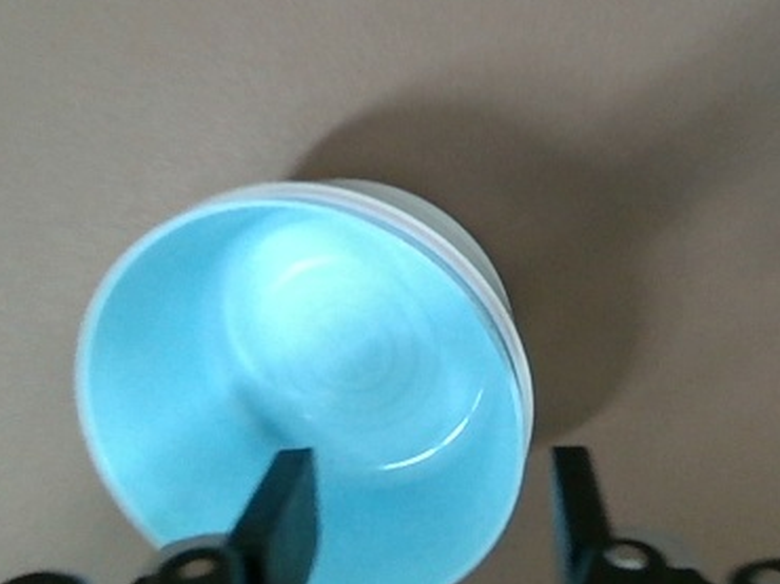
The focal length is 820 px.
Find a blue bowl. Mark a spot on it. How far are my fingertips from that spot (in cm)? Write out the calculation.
Where the fingertips would meet: pixel (432, 488), depth ≈ 16.4 cm
Blue bowl: pixel (327, 319), depth ≈ 24.1 cm
Ahead = object depth - fingertip depth = 24.1 - 16.4 = 7.7 cm
Right of the fingertips ≈ -3.6 cm
Down from the fingertips ≈ -2.2 cm
Straight-line distance = sqrt(ahead^2 + right^2 + down^2) = sqrt(7.7^2 + (-3.6)^2 + (-2.2)^2) = 8.8 cm
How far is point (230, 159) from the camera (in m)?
0.260
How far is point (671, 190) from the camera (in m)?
0.244
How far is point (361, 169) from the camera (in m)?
0.254
